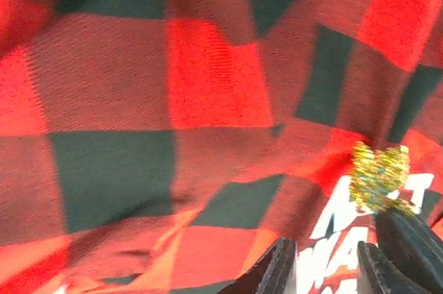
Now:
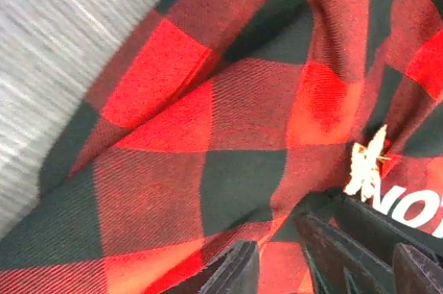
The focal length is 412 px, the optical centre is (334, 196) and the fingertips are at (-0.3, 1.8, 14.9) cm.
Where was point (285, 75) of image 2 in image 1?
[136, 35]
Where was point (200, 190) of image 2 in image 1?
[54, 179]
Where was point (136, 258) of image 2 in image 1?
out of view
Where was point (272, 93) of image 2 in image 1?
[121, 58]
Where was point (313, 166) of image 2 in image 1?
[224, 151]
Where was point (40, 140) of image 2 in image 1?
out of view
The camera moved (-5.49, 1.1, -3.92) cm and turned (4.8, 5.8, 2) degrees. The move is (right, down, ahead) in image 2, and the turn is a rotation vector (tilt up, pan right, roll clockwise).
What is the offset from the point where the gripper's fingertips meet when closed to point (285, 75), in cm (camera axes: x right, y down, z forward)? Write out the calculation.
Same point in image 1: (136, 35)
Lens distortion: small
Corrected for the turn = (136, 35) rotated by (-4.8, -5.8, -2) degrees = (83, 74)
Shift in x = 83 - 285 = -202 px
Pixels from centre = 83 - 334 = -251 px
Depth = (focal length * move right - pixels from centre * move ahead) / shift = (412 * (-5.49) - (-251) * (-3.92)) / (-202) = (-2261.88 - 983.92) / (-202) = -3245.8 / (-202) = 16.1 cm
Right of the camera = (x - centre x) * depth / focal length = (285 - 334) * 16.1 / 412 = -1.9 cm
Down from the camera = (y - centre y) * depth / focal length = (75 - 196) * 16.1 / 412 = -4.7 cm
From the fingertips = (right, down, depth) - fingertips = (-1.9, -4.7, 16.1) - (-0.3, 1.8, 14.9) = (-1.6, -6.5, 1.2) cm
Between the fingers? no
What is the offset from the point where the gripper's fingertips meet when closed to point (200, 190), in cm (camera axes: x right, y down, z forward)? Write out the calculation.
Same point in image 1: (54, 179)
Lens distortion: small
Corrected for the turn = (54, 179) rotated by (-4.8, -5.8, -2) degrees = (-12, 225)
Shift in x = -12 - 200 = -212 px
Pixels from centre = -12 - 334 = -346 px
Depth = (focal length * move right - pixels from centre * move ahead) / shift = (412 * (-5.49) - (-346) * (-3.92)) / (-212) = (-2261.88 - 1356.32) / (-212) = -3618.2 / (-212) = 17.1 cm
Right of the camera = (x - centre x) * depth / focal length = (200 - 334) * 17.1 / 412 = -5.6 cm
Down from the camera = (y - centre y) * depth / focal length = (190 - 196) * 17.1 / 412 = -0.2 cm
From the fingertips = (right, down, depth) - fingertips = (-5.6, -0.2, 17.1) - (-0.3, 1.8, 14.9) = (-5.3, -2.0, 2.2) cm
Between the fingers? no
